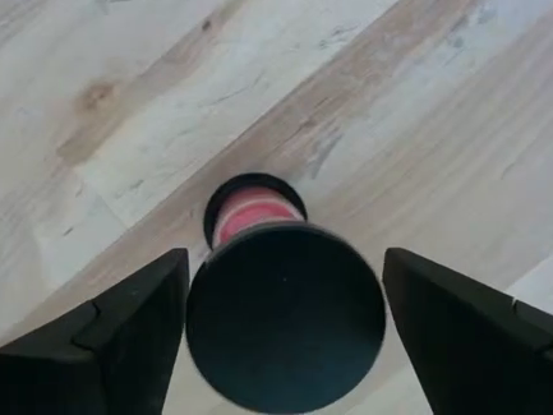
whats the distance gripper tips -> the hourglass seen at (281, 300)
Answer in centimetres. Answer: approx 1.4 cm
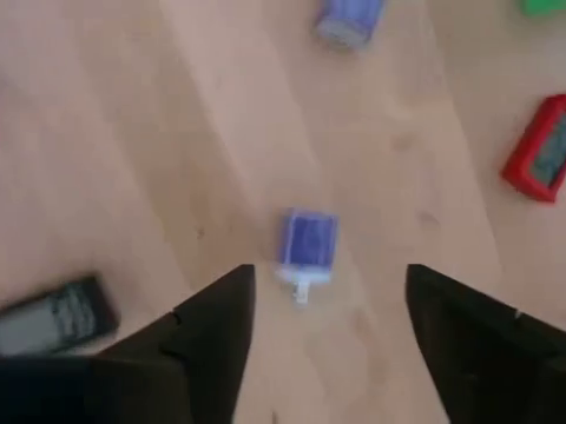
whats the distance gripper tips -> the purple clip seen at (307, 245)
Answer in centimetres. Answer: approx 11.2 cm
